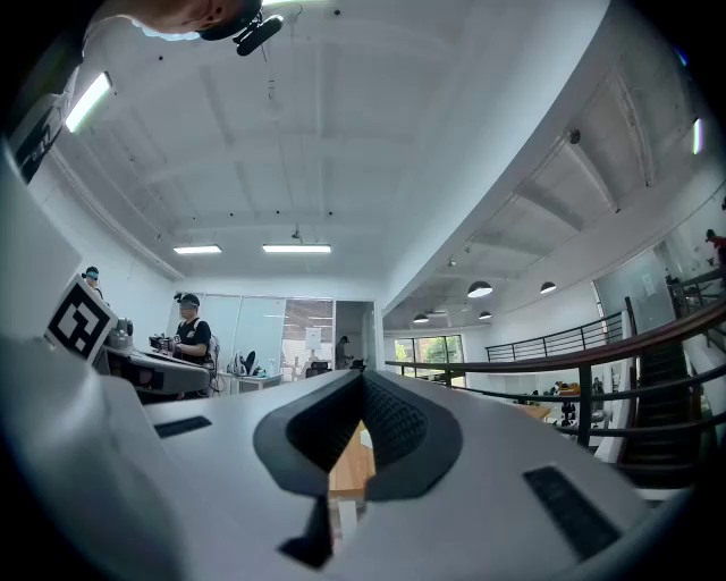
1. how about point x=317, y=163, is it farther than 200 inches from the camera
No.
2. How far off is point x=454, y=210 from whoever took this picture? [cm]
Looks like 136.5 centimetres.
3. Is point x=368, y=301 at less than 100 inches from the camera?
No.
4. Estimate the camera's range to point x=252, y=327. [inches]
Estimated at 122.6 inches.
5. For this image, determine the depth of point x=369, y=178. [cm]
242.4 centimetres from the camera.
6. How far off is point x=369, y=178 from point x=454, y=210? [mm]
Somewhere around 1639 millimetres.
